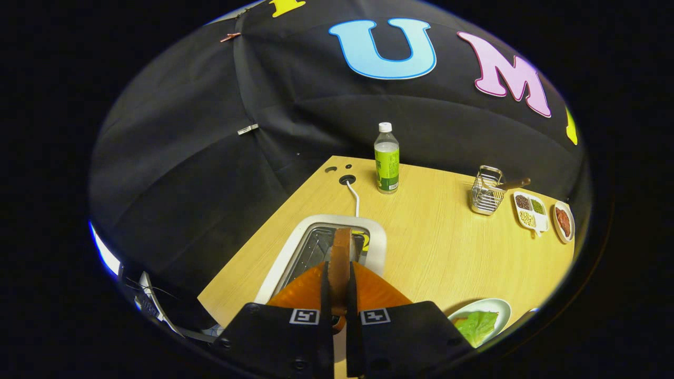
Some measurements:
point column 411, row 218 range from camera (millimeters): 399
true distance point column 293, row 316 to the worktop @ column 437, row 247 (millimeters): 352
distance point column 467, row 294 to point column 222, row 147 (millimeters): 995
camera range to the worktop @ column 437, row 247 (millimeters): 319
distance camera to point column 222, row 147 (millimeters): 614
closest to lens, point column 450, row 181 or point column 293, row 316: point column 293, row 316
